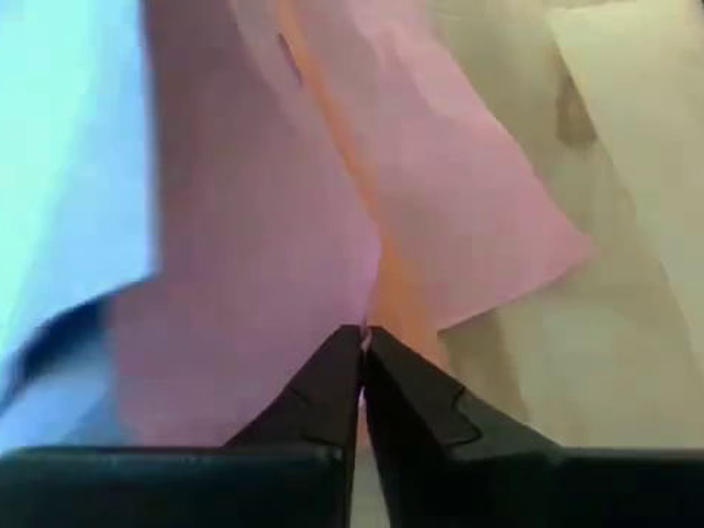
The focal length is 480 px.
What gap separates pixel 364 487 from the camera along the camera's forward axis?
0.105m

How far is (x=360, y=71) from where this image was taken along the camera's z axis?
5.77 inches

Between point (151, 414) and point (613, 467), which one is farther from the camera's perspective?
point (151, 414)

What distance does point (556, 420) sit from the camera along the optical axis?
0.113 m

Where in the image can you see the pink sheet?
(266, 250)

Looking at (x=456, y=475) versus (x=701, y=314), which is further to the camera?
(x=701, y=314)

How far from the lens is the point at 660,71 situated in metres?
0.155

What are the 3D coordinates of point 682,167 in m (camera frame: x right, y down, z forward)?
(0.093, -0.027, 0.142)

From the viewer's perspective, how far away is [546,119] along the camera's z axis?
0.476ft

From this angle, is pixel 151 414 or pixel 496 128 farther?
pixel 496 128

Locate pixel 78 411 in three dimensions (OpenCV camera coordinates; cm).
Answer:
(-6.5, 3.5, 10.7)

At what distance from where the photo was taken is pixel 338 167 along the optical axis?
0.449 feet

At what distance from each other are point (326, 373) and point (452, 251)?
0.203ft

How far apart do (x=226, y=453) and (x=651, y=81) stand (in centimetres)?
17.2

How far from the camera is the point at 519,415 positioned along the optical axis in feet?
0.371

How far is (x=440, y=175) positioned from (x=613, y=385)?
6.8 cm

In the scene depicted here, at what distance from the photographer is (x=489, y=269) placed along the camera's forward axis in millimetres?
127

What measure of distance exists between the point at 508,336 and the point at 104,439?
0.326 feet
